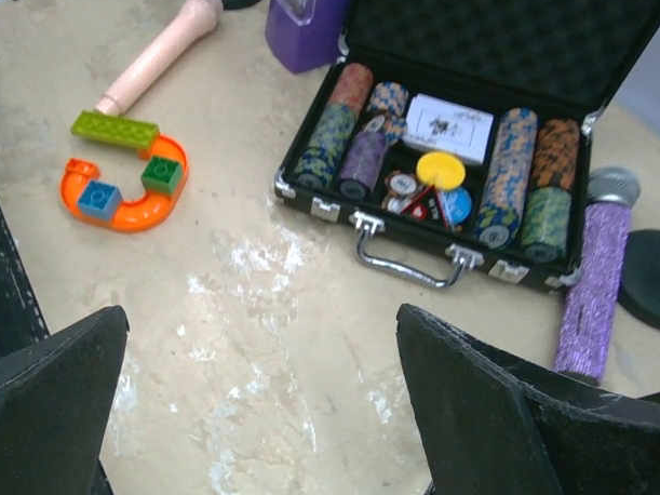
In the pointing direction, the distance still to close between the jaws and the green brick at (107,129) is 383 millimeters.
The side offset from the fingertips to the glittery purple microphone at (580,360) works out to 269 millimeters to the right.
The side-to-side move that centers the gripper on the green brick at (107,129) is 172 millimeters to the left.
To be level with the glittery purple microphone at (580,360), the gripper must still advance 123 millimeters.
